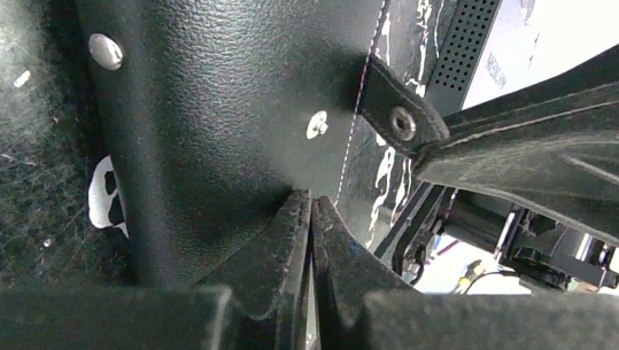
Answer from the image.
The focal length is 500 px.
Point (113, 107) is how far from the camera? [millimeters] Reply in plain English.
Somewhere near 93 mm.

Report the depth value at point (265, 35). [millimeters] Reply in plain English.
I'd say 97 mm.

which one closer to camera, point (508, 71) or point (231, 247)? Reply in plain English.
Point (231, 247), it seems.

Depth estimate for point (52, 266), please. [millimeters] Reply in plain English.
Somewhere near 115 mm.

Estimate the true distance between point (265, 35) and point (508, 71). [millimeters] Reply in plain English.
roughly 340 mm

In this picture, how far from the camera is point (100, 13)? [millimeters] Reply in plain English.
Somewhere near 80 mm.

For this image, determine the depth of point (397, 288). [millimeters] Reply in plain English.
I'd estimate 79 mm.

